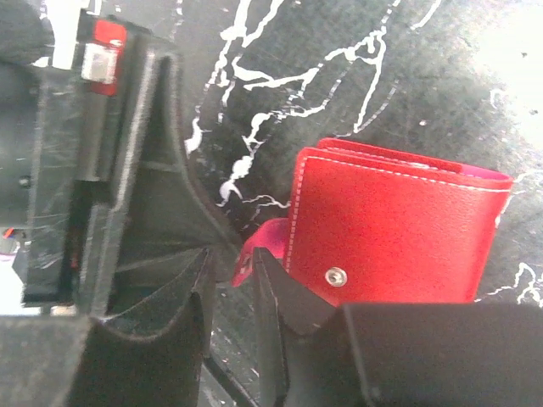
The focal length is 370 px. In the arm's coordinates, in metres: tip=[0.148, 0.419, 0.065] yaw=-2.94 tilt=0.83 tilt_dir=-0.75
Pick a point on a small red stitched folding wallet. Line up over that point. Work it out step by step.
Small red stitched folding wallet: pixel (386, 232)
Going straight down, the gripper lands at: (269, 233)
Gap right in the image ~ 0.053 m
Gap up in the image ~ 0.011 m
Image right, in the arm's axes = (cos(yaw), sin(yaw)) = (cos(-2.94), sin(-2.94)) = (-0.980, -0.200)
Image up, in the arm's axes = (-sin(yaw), cos(yaw)) = (0.200, -0.980)
Move = gap right * image right + gap up * image up = 0.053 * (-0.980, -0.200) + 0.011 * (0.200, -0.980) = (-0.050, -0.021) m
New position = tip + move = (0.148, 0.419) + (-0.050, -0.021) = (0.098, 0.398) m
Length of the move = sqrt((-0.050)**2 + (-0.021)**2) = 0.054 m
Already lined up (within 0.02 m)? 0.054 >= 0.02, so no
